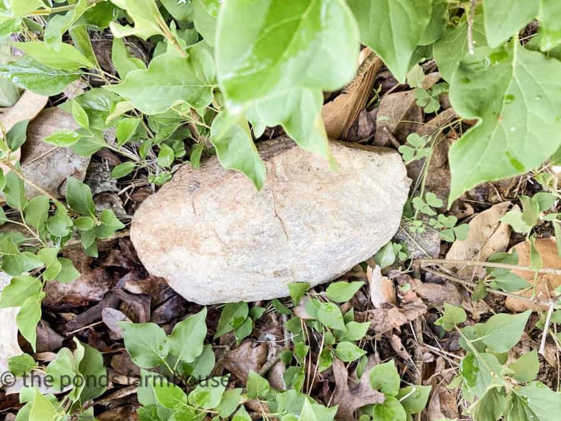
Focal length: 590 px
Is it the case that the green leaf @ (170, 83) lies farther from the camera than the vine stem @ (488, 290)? No.
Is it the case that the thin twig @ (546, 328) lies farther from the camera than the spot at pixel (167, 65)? Yes.
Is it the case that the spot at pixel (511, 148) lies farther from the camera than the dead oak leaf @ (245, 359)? No.
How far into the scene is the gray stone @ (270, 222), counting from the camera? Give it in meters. 0.415 meters.
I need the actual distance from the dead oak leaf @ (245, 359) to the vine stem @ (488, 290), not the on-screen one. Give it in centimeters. 19.2 centimeters.
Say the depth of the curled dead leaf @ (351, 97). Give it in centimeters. 42.5 centimeters.
